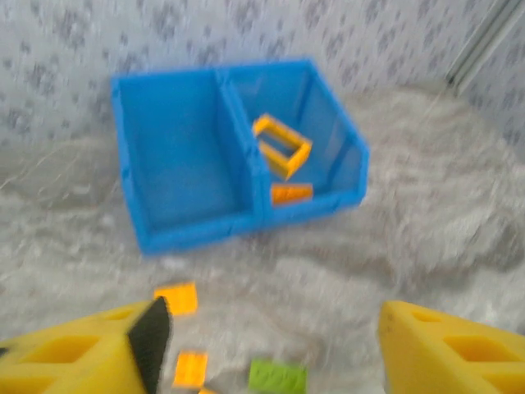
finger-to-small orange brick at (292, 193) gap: 0.382 meters
